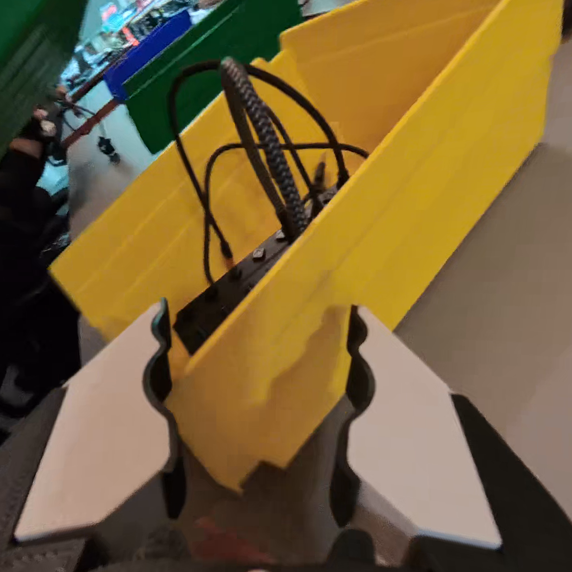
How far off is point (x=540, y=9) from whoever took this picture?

The camera is 20.1 centimetres from point (x=540, y=9).

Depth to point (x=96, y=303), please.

Maybe 26.6 centimetres.

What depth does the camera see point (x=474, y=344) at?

I'd estimate 19.2 centimetres.

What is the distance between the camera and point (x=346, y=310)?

Roughly 17.1 centimetres from the viewpoint.

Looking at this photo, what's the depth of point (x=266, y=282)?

Somewhere near 13.6 centimetres.

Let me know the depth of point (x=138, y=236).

27.9 centimetres or so.

